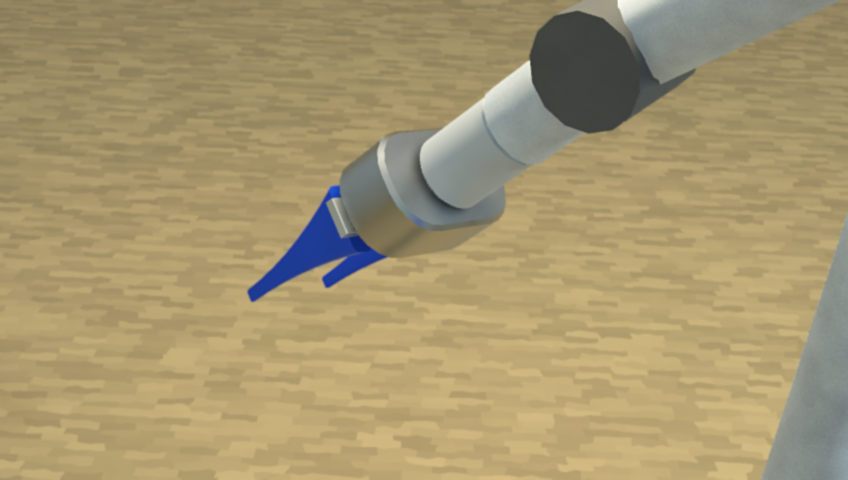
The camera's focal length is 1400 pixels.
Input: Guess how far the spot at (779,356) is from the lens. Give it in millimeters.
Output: 1146
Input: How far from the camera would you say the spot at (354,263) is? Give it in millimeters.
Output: 831
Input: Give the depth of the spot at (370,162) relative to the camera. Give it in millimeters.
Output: 714
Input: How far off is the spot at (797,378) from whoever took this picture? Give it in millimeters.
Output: 622
